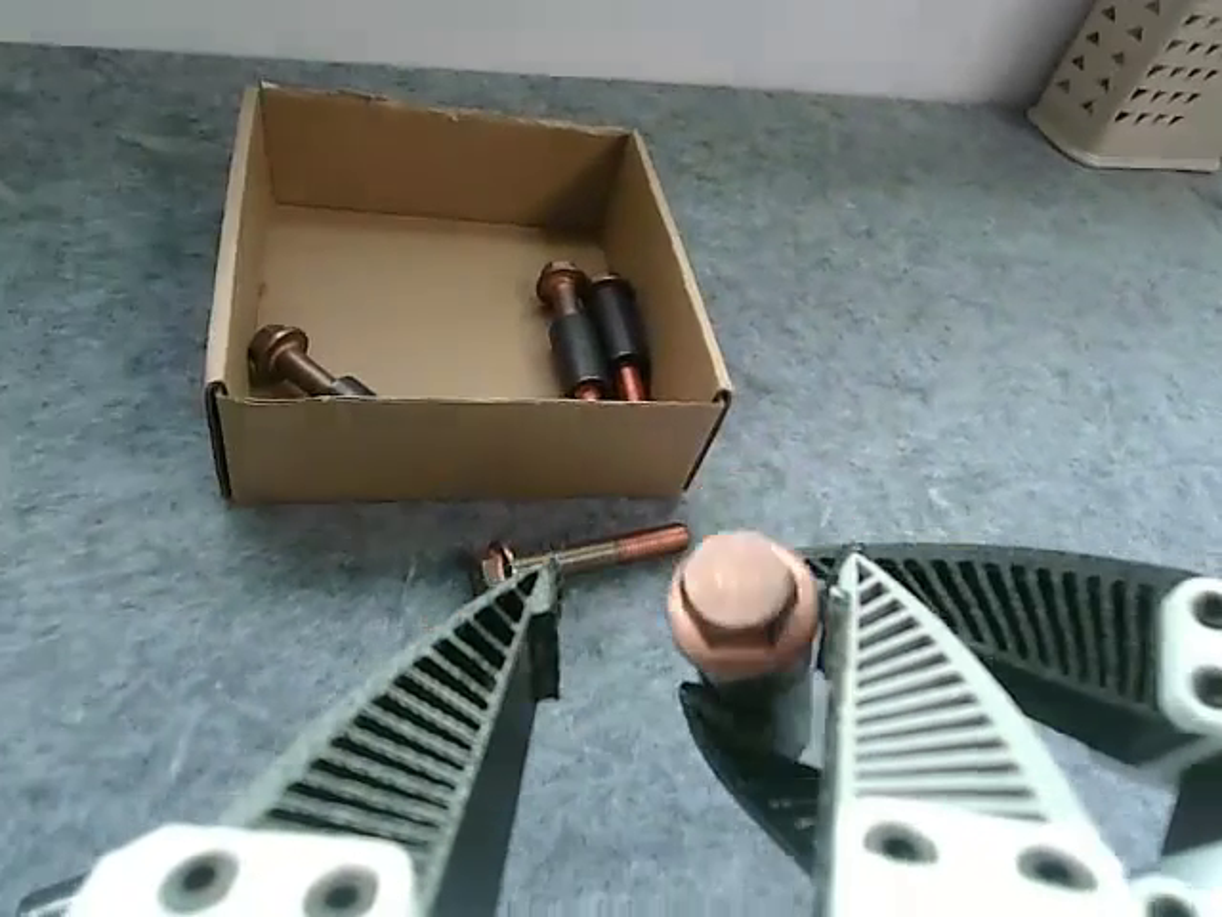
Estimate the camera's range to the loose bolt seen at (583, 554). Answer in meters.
0.270 m
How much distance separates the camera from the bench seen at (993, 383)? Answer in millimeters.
391 mm
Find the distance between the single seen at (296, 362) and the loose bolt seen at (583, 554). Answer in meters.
0.112 m
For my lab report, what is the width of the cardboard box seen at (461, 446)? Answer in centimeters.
15.2 cm
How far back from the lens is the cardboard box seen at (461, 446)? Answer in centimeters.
25.9 cm
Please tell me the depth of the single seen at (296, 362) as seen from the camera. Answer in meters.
0.280 m
